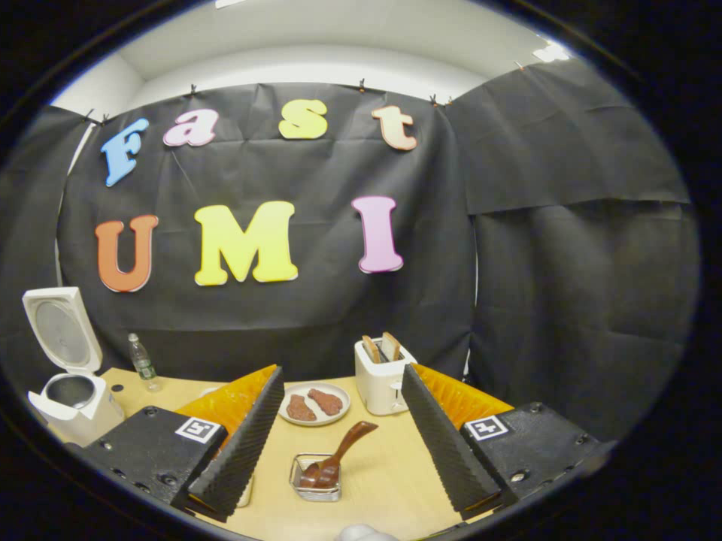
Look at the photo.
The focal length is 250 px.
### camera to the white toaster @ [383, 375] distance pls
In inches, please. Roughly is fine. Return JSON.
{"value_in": 18}

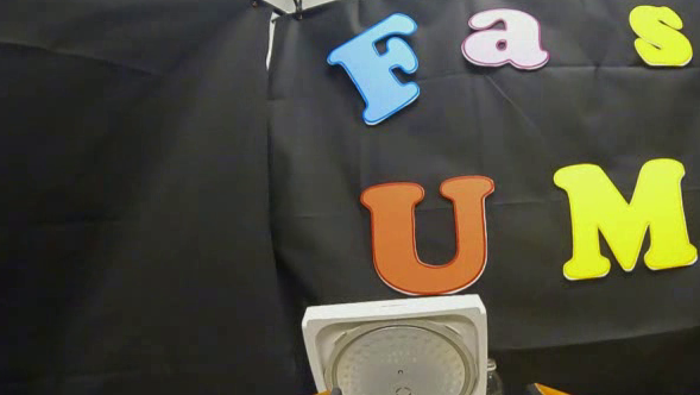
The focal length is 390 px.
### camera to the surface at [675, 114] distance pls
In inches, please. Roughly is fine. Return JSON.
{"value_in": 24}

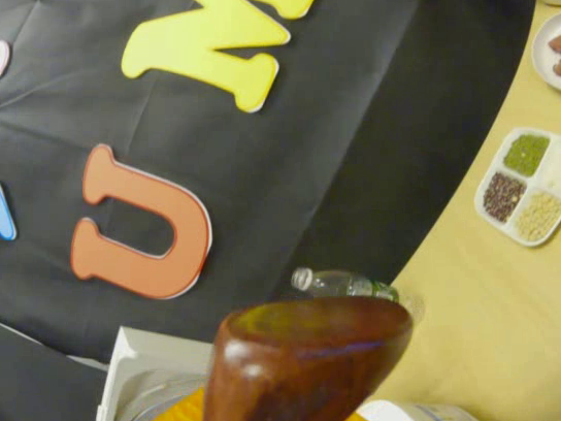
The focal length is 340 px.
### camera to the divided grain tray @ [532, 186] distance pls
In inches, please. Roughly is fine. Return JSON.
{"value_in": 13}

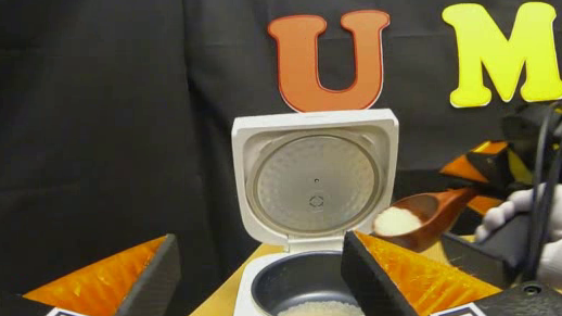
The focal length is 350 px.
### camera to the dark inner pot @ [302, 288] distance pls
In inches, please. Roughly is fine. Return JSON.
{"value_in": 21}

